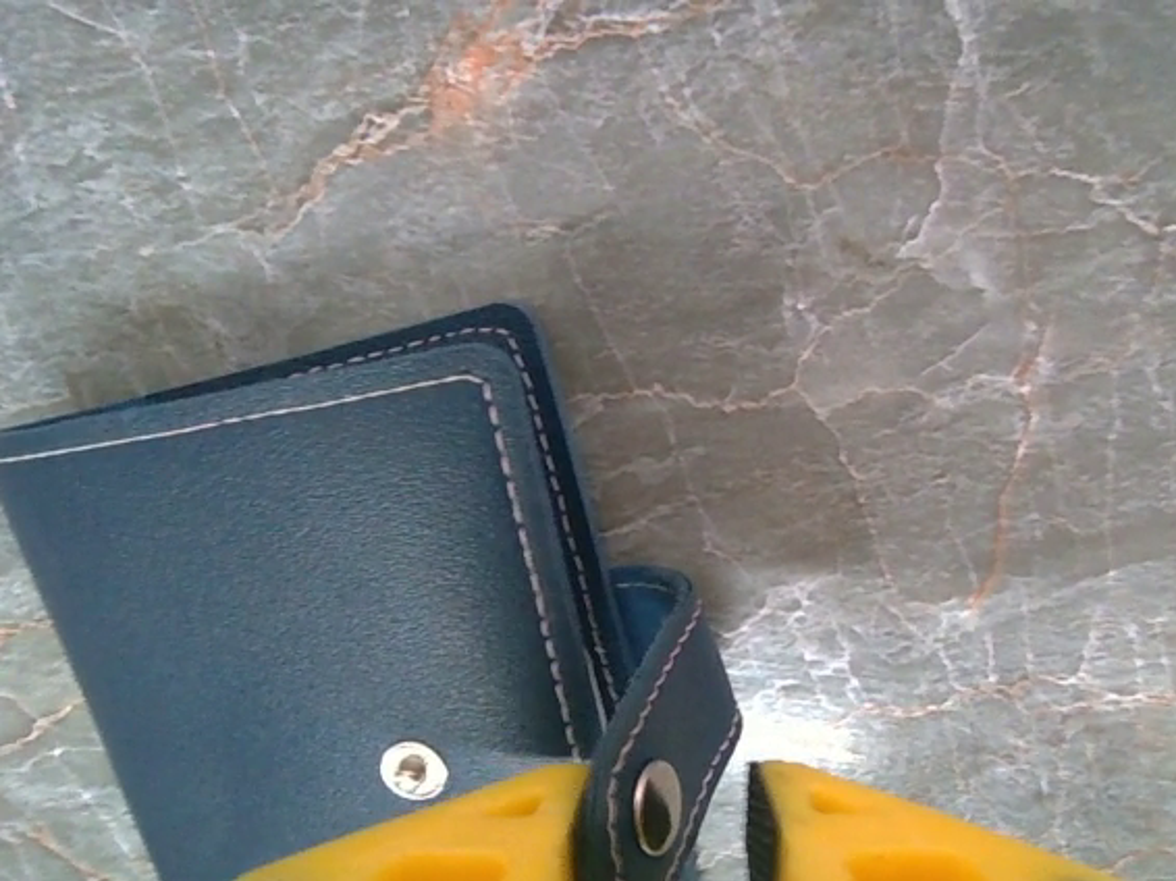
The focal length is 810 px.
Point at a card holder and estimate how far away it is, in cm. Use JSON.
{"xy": [325, 559], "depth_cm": 10.2}
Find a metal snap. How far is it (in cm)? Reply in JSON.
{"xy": [657, 794], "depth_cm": 8.7}
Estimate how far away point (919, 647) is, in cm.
12.5
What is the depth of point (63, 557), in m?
0.108
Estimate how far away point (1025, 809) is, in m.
0.132
